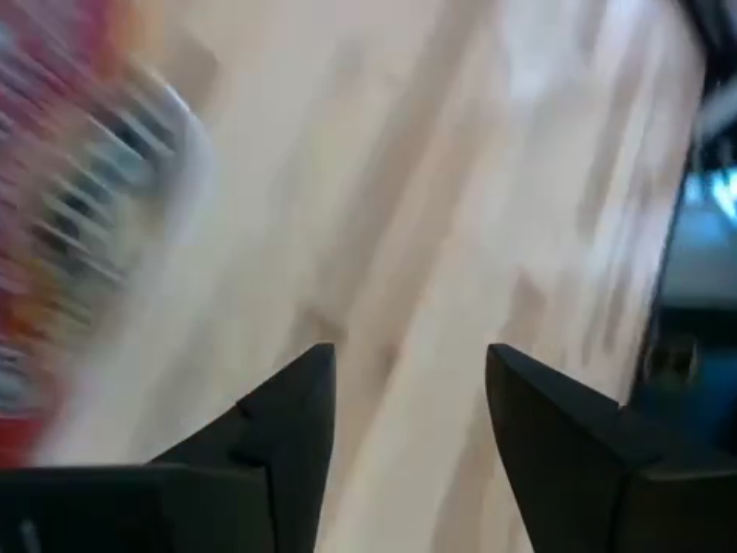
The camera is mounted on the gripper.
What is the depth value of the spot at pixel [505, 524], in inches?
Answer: 15.4 in, roughly.
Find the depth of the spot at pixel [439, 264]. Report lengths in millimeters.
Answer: Roughly 351 mm from the viewpoint.
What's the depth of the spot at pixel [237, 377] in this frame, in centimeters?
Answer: 25.6 cm.
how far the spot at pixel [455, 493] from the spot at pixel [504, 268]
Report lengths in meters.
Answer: Somewhere around 0.174 m.
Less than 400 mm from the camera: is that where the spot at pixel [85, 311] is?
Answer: Yep.
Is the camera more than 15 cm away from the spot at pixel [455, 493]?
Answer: Yep.
